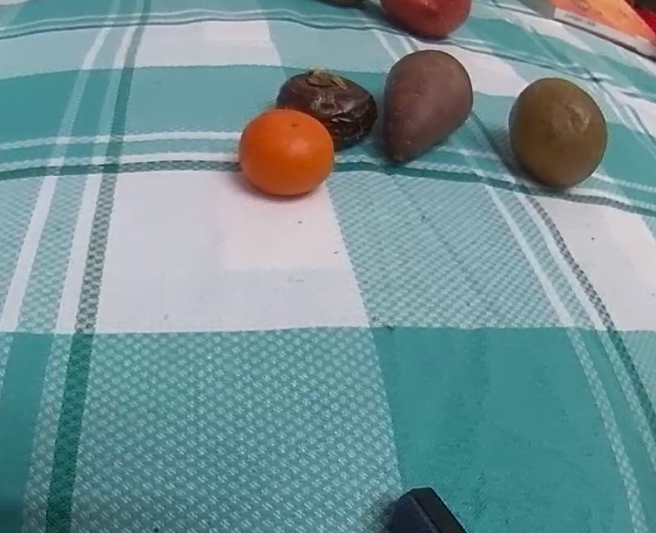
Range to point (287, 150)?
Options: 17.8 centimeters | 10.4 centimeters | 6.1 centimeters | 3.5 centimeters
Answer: 17.8 centimeters
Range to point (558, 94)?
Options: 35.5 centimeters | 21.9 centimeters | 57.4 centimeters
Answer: 21.9 centimeters
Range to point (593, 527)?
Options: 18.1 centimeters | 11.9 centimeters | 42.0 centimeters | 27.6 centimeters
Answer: 11.9 centimeters
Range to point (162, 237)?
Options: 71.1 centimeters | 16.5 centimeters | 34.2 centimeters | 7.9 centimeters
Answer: 16.5 centimeters
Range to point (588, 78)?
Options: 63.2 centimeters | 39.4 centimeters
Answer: 39.4 centimeters
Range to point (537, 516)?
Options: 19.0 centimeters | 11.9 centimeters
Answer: 11.9 centimeters
